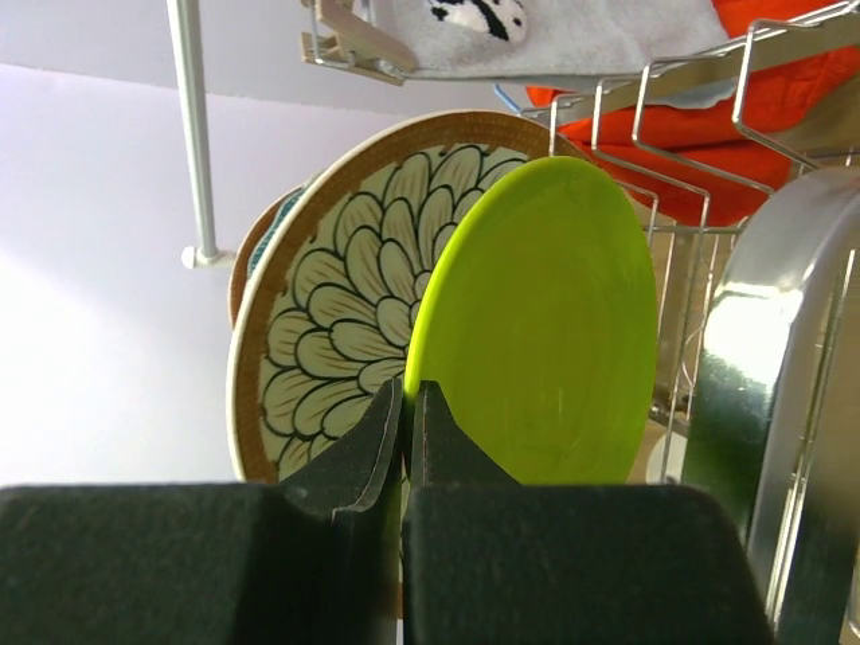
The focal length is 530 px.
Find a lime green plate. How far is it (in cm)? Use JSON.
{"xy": [535, 332], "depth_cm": 19.2}
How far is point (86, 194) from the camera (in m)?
0.750
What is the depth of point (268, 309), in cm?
16.9
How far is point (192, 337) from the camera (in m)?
0.769
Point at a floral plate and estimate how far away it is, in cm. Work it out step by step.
Pixel: (339, 281)
Edge pixels: (234, 461), (463, 111)
Size in the image = √((463 - 234)² + (461 - 111)²) = 418 px
Real size ≈ 14.3 cm
Distance from the camera = focal length × real size / size in the image = 530 × 14.3 / 418 = 18.1 cm
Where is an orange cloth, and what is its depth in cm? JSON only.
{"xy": [784, 93], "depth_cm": 41.6}
